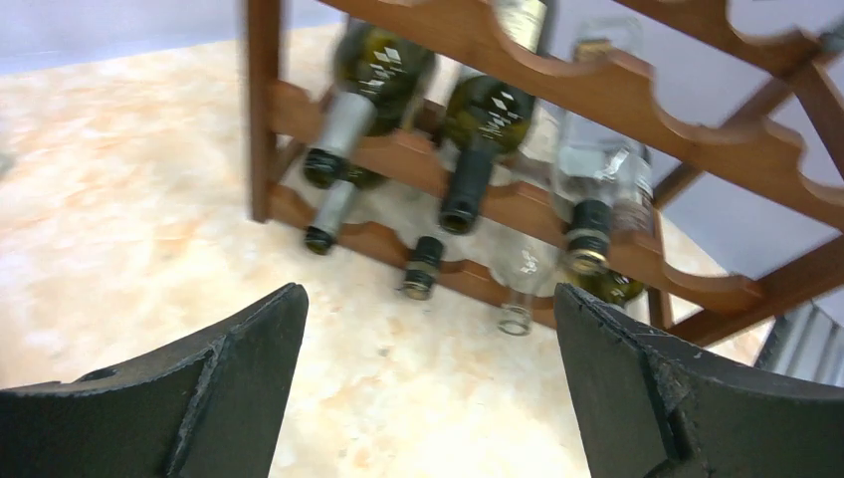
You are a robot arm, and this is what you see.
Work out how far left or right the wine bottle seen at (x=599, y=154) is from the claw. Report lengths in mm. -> right by 133 mm
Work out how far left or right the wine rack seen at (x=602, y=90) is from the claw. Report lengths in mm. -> right by 96 mm
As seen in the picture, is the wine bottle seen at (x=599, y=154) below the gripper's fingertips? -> no
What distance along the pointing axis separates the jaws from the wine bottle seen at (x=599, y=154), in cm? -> about 18.7 cm
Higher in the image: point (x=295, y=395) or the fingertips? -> the fingertips
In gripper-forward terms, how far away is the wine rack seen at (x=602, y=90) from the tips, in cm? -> about 13.5 cm
